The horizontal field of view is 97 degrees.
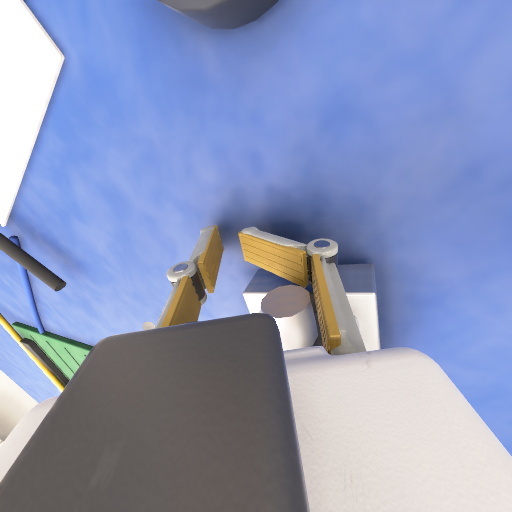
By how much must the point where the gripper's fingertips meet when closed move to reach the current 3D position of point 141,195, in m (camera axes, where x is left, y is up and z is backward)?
(0.095, 0.045, -0.032)

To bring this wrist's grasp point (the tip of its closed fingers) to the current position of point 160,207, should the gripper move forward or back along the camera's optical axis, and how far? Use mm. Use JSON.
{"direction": "forward", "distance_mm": 31}

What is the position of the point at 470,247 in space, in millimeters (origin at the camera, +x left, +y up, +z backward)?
(-125, 5, -131)

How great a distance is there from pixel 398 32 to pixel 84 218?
0.303 metres

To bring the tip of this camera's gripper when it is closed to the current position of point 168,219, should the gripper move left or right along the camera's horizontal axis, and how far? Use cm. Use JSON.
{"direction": "left", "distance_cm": 7.2}

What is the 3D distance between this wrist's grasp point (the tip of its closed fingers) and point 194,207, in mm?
56

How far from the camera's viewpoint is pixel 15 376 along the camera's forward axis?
3.510ft

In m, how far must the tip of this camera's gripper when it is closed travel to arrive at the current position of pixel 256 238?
0.025

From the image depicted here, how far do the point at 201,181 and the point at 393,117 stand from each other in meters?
0.128

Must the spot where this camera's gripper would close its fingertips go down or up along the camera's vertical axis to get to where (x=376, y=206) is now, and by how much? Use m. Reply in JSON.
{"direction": "up", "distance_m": 0.021}

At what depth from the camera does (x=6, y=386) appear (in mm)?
2147

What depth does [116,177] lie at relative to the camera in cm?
20.5

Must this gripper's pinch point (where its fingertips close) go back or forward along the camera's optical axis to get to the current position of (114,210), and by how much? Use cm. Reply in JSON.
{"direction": "forward", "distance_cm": 5.6}

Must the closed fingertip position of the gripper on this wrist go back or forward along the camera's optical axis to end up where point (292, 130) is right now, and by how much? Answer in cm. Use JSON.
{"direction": "back", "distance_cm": 3.8}

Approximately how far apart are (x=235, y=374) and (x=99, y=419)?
1.6cm

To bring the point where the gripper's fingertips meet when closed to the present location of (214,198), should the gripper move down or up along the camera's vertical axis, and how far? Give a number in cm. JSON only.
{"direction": "up", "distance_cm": 3.6}

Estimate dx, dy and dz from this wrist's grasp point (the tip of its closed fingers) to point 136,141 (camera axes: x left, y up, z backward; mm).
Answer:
(86, 81, -6)

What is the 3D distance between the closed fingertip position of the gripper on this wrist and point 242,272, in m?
0.042

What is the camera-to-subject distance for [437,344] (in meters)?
0.171

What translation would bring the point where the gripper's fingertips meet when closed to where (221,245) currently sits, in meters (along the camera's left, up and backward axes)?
(0.020, -0.001, -0.017)
